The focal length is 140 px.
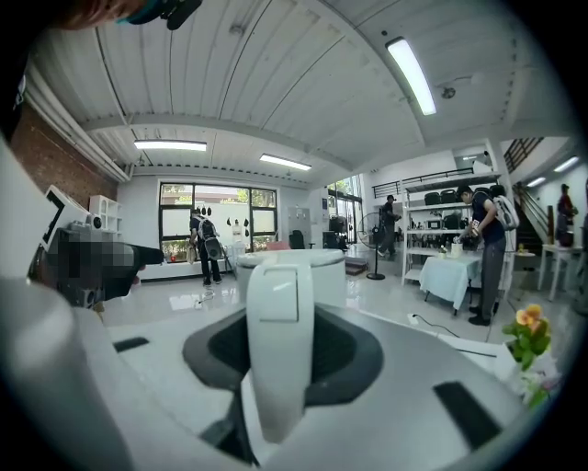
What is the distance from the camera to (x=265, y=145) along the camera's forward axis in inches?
99.91

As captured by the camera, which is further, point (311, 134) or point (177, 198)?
point (177, 198)

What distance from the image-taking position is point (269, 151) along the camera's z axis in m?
2.755

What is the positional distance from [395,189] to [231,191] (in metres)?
7.413

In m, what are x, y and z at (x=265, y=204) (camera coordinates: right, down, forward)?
(-0.728, -1.016, 4.494)

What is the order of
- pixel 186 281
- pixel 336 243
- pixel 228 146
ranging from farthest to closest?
pixel 336 243 > pixel 186 281 > pixel 228 146

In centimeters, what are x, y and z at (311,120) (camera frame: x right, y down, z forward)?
(40.3, -185.2, 185.4)

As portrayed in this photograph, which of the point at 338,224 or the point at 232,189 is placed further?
the point at 338,224

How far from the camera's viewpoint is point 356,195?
241.90 inches

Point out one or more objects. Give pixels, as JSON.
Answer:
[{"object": "handle", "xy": [278, 340]}]

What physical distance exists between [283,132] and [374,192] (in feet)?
20.808

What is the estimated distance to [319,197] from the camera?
5202 mm

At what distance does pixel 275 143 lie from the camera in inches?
89.08

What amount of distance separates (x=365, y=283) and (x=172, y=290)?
394.3 cm

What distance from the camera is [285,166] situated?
354.0 cm

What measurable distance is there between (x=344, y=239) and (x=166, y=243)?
598.3cm

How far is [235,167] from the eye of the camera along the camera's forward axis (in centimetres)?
336.3

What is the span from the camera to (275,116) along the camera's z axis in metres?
1.742
